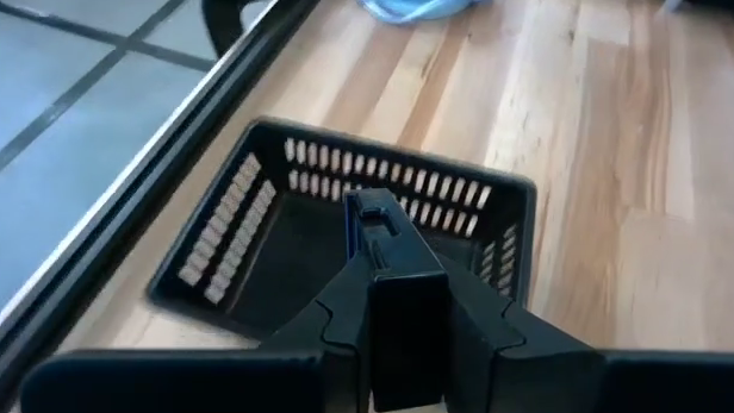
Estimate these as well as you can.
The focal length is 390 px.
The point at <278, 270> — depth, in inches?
8.8 inches

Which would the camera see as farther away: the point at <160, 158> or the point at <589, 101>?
the point at <589, 101>

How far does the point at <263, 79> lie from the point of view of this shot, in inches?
12.4 inches

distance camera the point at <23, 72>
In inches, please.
66.8 inches

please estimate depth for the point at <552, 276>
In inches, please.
8.7 inches

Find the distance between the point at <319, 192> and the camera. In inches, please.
9.5 inches

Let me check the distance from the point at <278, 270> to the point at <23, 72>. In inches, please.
85.8 inches

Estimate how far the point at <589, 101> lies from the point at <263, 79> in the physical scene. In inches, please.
10.1 inches

